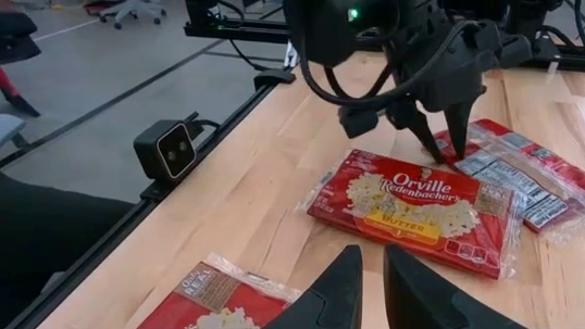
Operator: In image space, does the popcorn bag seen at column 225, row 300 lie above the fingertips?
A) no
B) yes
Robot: A
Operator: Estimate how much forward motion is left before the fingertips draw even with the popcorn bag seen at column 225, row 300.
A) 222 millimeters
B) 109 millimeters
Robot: B
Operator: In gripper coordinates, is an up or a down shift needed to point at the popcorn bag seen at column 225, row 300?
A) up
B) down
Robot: B
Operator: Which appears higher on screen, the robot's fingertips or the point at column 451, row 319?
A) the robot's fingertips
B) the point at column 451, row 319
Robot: A
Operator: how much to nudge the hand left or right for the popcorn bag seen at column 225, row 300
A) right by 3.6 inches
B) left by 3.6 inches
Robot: B
